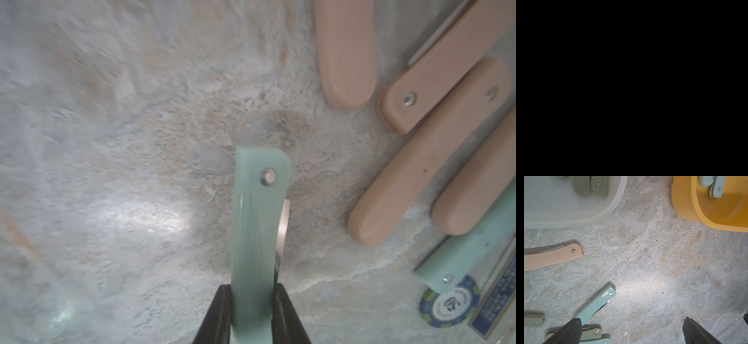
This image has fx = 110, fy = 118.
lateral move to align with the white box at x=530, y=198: Left 13.0 centimeters
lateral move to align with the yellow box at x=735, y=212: Right 18.5 centimeters
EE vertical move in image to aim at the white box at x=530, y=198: Up
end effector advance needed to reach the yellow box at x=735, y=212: 15.2 centimeters
